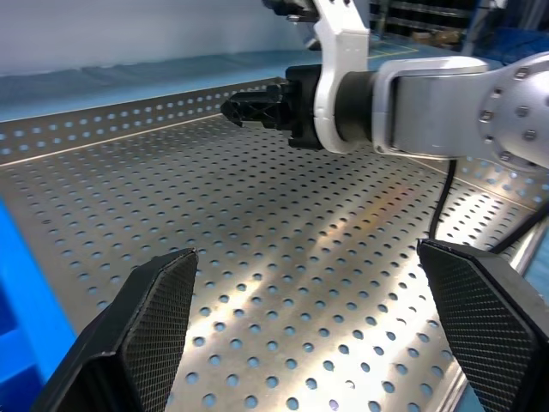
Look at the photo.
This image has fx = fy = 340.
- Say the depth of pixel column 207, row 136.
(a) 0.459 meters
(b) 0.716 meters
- a
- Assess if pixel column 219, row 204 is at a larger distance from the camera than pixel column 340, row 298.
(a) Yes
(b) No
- a
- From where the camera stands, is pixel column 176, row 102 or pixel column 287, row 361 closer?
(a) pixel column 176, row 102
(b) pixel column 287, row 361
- b
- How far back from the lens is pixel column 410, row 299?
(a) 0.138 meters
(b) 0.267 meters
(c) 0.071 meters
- b
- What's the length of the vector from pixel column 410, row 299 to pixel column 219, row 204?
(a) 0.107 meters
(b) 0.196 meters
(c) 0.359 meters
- b
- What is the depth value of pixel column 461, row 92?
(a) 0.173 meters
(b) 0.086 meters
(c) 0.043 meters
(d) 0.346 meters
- a
